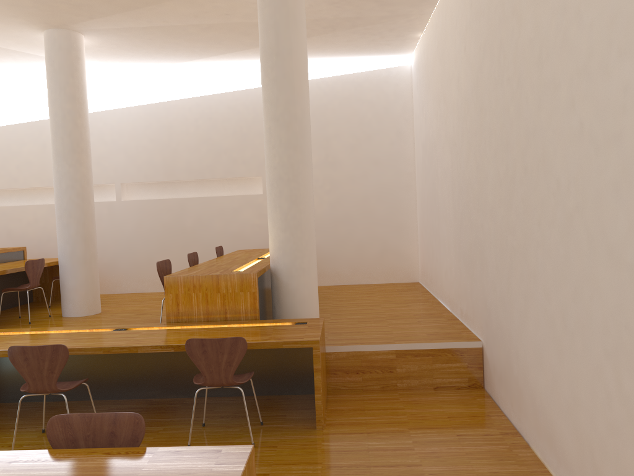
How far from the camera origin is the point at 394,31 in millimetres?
6577

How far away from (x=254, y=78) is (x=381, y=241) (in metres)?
3.04

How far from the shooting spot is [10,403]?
448 cm

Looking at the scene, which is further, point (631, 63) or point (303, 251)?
point (303, 251)

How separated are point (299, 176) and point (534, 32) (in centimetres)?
237

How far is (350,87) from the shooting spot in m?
7.91

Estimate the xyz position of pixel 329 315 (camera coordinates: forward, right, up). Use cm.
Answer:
(568, 13, -80)

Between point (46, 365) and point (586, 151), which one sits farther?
point (46, 365)

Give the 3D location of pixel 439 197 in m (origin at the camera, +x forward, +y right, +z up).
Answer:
(6.05, 1.35, 0.45)

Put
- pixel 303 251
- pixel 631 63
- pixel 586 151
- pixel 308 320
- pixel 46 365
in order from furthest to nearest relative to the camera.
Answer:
pixel 303 251, pixel 308 320, pixel 46 365, pixel 586 151, pixel 631 63

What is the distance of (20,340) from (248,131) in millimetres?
4749

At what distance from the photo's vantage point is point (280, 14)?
4.72 metres

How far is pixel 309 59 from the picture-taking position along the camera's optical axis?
7744mm

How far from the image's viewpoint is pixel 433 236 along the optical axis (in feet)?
21.5

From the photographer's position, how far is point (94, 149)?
26.7 ft

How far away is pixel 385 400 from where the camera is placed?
4.17m

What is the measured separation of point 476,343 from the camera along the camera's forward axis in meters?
4.32

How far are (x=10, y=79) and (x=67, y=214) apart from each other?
3.23 meters

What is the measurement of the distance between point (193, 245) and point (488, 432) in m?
5.60

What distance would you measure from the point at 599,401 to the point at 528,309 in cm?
91

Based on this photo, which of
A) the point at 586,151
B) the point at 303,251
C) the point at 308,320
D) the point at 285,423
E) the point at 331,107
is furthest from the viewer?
the point at 331,107

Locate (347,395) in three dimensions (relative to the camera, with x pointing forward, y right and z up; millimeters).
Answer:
(4304, 235, -1235)

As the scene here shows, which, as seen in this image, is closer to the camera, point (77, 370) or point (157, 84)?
point (77, 370)
